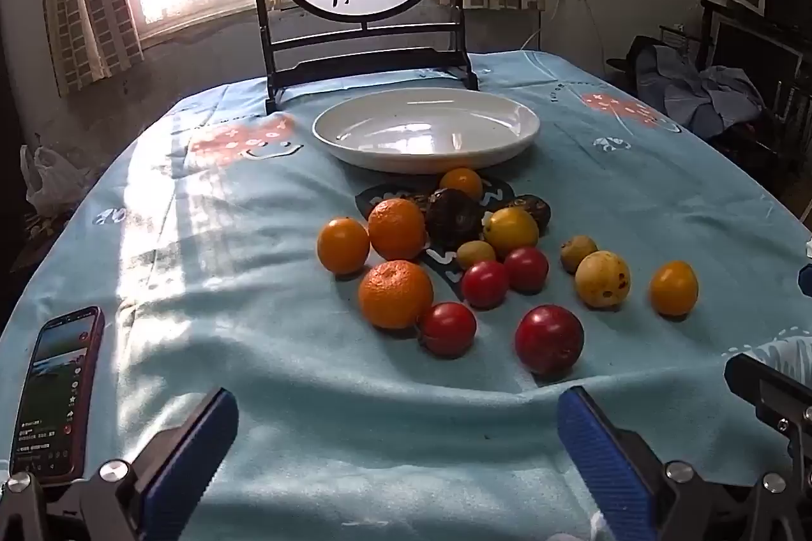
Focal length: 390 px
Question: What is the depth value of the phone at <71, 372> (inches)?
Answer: 8.3

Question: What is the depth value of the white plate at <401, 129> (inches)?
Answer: 18.2

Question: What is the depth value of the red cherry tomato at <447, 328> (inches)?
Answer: 8.5

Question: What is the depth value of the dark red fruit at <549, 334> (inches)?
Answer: 7.6

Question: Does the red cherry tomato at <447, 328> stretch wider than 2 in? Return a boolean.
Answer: false

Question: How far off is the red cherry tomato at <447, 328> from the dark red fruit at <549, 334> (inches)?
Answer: 2.2

